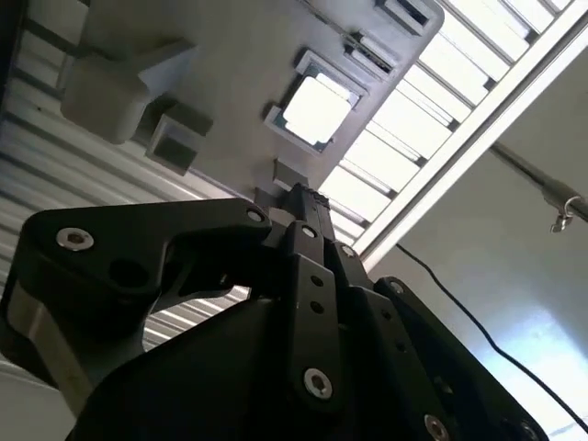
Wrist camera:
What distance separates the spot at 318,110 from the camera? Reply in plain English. In camera coordinates, the spot at 318,110 has a depth of 27.9 centimetres.
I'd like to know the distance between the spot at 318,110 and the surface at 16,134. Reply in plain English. The distance from the spot at 318,110 to the surface at 16,134 is 25.7 centimetres.
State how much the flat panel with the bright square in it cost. I can't tell from the photo how much the panel cost.
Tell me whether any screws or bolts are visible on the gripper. Yes, several round metal bolts are visible on the gripper.
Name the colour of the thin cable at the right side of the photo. The thin cable is black.
